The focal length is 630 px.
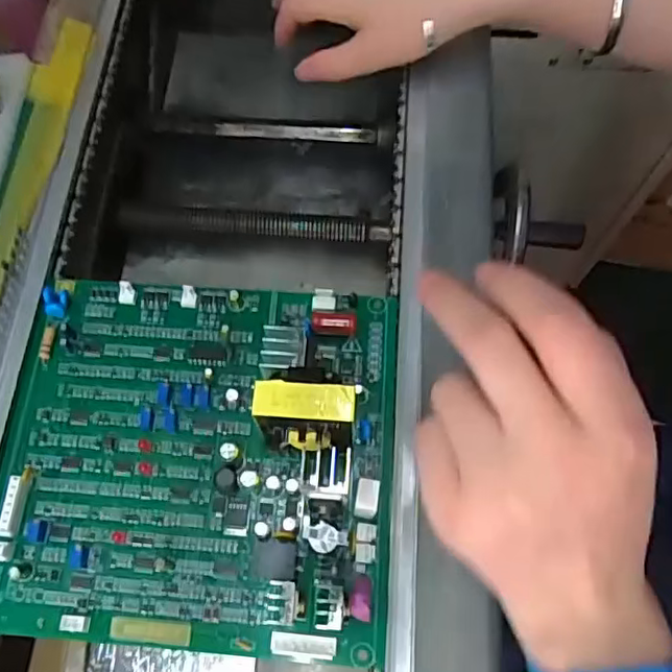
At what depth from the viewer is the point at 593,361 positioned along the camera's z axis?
0.188 m

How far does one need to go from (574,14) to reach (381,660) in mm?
341

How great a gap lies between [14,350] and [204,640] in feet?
0.570

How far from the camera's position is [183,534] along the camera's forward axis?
0.284 metres

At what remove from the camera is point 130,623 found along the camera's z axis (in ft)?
0.877

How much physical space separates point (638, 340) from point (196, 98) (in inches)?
41.27

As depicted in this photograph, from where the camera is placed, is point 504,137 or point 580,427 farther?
point 504,137

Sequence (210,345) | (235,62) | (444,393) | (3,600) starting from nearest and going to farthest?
(444,393) < (3,600) < (210,345) < (235,62)

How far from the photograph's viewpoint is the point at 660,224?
3.543ft

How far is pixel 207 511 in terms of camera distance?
289 millimetres

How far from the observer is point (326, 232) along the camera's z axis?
43.8cm

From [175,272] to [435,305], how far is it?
0.968 feet

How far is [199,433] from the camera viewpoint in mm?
305

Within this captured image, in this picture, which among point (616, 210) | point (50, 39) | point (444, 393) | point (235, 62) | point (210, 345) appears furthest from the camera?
point (616, 210)

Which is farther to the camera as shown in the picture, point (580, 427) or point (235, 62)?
point (235, 62)

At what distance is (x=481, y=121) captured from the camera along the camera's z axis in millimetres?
371

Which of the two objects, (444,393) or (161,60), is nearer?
(444,393)

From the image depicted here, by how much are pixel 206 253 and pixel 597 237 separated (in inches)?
29.04

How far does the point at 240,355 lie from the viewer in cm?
32.2

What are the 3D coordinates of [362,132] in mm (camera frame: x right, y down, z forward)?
(18, -147, 469)

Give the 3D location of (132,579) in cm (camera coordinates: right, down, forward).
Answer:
(-9.3, 11.1, 27.5)

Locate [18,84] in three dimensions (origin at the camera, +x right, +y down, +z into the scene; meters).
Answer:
(-0.188, -0.148, 0.369)
